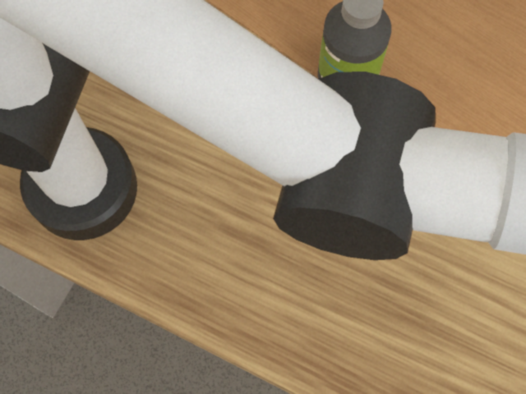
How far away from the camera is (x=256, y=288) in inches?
22.57

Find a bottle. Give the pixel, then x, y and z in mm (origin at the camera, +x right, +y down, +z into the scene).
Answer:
[354,38], at (70, -122, 548)

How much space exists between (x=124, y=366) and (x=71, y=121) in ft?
3.536

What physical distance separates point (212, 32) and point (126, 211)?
1.006ft

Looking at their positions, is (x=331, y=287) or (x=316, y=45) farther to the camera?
(x=316, y=45)

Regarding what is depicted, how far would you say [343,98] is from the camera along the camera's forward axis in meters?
0.344

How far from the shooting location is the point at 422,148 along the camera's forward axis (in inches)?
13.33

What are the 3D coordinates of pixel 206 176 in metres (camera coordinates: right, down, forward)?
(-0.048, -0.018, 0.607)

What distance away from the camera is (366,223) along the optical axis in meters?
0.327

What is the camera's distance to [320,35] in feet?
2.135

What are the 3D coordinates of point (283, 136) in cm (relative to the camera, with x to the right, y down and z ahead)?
(0.9, -2.7, 32.0)

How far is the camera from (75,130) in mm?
476

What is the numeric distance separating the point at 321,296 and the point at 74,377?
40.19 inches

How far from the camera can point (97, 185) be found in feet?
1.816

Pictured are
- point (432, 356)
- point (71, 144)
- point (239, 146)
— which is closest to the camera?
point (239, 146)

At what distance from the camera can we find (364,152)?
0.333 metres

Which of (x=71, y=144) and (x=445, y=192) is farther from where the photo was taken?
(x=71, y=144)

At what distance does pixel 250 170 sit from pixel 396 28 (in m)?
0.193
